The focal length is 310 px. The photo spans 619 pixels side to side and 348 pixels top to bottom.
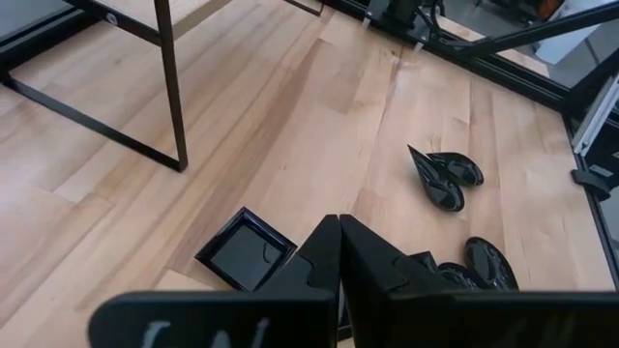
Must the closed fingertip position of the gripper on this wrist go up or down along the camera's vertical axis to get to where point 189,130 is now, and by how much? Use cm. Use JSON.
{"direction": "up", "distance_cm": 6.9}

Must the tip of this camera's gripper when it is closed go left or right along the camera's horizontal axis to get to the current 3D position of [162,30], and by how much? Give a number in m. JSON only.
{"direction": "left", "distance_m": 0.102}

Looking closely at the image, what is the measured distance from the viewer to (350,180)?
1.181 feet

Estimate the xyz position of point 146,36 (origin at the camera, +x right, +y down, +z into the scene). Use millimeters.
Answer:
(-105, -90, 198)

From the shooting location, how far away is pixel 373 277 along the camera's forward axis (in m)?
0.064

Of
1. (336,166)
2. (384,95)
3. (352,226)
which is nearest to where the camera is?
(352,226)

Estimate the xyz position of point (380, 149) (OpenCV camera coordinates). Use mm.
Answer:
(88, -36, 402)

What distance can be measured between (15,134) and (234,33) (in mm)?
292

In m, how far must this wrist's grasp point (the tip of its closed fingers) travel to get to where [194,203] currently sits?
0.219

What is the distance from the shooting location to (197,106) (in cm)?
36.0

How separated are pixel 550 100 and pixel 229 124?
0.600 m

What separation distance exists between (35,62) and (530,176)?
25.32 inches

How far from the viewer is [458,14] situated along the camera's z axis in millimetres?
2955

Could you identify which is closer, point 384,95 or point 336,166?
point 336,166

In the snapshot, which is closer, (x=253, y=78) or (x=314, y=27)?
(x=253, y=78)

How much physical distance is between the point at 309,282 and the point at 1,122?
0.371 metres

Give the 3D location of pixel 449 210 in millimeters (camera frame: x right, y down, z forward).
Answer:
(161, 39, 366)

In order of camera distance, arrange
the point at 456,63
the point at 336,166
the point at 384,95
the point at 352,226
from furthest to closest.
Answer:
the point at 456,63 → the point at 384,95 → the point at 336,166 → the point at 352,226

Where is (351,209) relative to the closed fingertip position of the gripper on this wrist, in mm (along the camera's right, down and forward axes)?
(33, 15, 228)

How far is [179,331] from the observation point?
0.035 meters

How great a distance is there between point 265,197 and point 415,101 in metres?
0.302

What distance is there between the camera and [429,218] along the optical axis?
35.9cm

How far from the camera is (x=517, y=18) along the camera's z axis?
10.815 feet

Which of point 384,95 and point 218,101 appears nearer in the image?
point 218,101

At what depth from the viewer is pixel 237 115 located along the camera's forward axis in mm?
369

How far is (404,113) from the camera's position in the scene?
459 mm

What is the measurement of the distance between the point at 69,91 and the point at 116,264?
0.204 meters
